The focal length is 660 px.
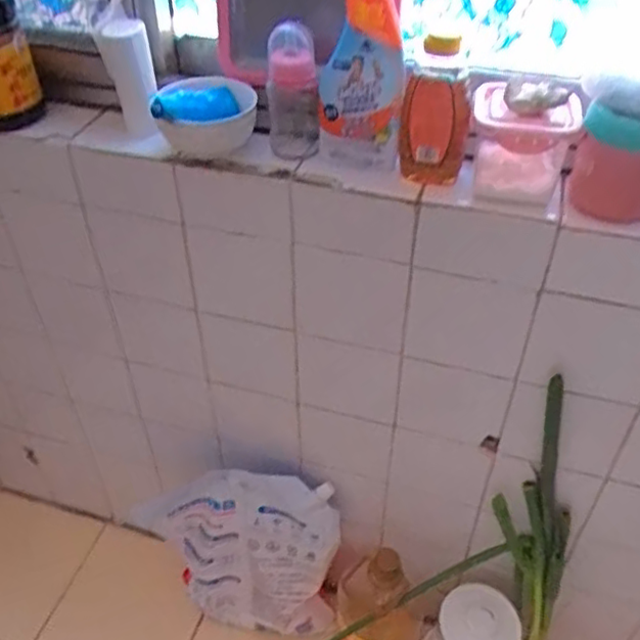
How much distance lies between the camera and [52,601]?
1.578 m

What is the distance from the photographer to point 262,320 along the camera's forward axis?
3.162ft

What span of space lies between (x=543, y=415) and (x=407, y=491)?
1.059 feet

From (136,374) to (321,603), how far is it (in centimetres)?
60.9

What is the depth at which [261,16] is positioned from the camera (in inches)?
31.97

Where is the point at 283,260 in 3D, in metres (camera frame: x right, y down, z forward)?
(-0.049, -0.080, 0.878)

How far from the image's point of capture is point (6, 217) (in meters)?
1.059

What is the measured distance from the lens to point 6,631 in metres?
1.583

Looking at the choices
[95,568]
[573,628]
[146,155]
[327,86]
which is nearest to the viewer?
[327,86]

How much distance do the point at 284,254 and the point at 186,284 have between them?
0.205 metres

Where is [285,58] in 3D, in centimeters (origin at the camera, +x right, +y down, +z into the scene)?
(-3.9, -30.1, 75.5)

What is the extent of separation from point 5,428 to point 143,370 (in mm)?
604

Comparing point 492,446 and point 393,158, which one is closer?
point 393,158

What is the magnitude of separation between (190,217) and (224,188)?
7.9cm

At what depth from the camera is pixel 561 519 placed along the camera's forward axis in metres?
1.015

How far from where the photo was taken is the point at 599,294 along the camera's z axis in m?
0.759

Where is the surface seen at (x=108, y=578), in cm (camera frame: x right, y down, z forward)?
(-52.3, 64.0, 162.5)

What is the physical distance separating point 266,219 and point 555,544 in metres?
0.687

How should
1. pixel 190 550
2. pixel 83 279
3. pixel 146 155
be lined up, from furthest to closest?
pixel 190 550 > pixel 83 279 > pixel 146 155

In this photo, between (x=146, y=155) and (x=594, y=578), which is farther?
(x=594, y=578)

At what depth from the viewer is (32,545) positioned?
1634 millimetres

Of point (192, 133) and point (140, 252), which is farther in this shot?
point (140, 252)

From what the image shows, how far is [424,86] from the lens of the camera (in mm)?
675
